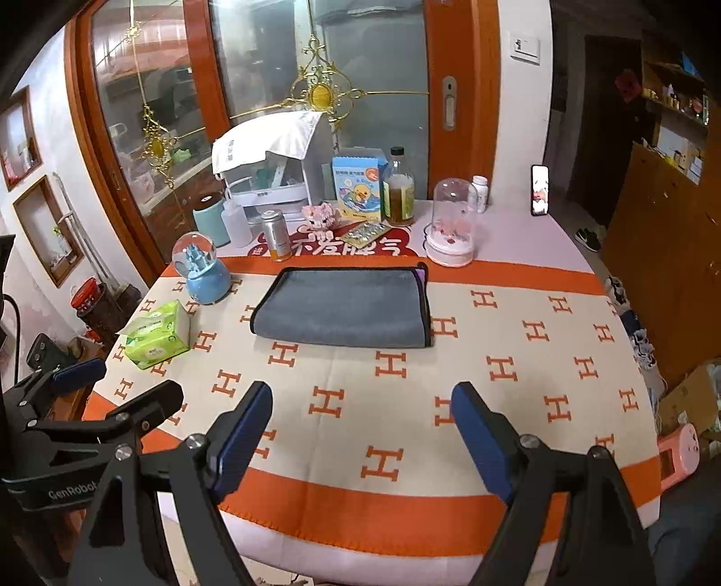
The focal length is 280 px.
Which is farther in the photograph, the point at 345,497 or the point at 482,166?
the point at 482,166

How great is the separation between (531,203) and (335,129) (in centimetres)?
62.9

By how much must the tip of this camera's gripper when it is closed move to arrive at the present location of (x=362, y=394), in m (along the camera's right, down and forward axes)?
(-0.001, 0.084, 0.252)

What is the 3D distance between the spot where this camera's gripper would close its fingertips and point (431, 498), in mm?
256

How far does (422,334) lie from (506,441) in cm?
33.1

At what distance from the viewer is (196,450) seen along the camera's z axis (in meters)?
0.074

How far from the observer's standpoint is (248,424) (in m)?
0.095

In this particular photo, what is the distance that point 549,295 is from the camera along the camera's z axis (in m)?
0.477

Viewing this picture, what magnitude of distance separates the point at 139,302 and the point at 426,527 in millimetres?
1879

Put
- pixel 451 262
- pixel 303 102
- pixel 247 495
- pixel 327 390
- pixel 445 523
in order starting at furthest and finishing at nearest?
pixel 303 102
pixel 451 262
pixel 327 390
pixel 247 495
pixel 445 523

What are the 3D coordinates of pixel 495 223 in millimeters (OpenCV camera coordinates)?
(369, -238, 669)

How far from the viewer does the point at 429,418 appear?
1.141 ft

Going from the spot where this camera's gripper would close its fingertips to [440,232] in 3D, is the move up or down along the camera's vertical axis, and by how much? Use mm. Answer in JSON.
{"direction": "up", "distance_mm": 193}

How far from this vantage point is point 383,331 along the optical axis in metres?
0.426

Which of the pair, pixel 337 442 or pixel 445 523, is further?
pixel 337 442

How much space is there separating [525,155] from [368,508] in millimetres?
909

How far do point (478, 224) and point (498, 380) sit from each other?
18.04 inches

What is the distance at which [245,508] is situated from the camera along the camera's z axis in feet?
0.887

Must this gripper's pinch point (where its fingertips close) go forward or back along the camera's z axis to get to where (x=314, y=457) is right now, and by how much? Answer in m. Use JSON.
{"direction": "forward", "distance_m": 0.194}

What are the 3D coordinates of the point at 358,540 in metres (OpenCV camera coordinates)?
(-0.003, 0.273, 0.243)

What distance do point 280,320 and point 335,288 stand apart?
12.6 cm

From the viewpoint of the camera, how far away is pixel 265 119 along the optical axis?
55.4 cm

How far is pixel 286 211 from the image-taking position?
72.5 cm

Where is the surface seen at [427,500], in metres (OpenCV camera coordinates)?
(0.081, 0.232, 0.272)

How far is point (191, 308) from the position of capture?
0.535 metres

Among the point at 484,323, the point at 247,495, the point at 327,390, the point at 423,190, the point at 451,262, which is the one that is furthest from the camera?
the point at 423,190

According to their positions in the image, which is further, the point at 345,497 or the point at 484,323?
the point at 484,323
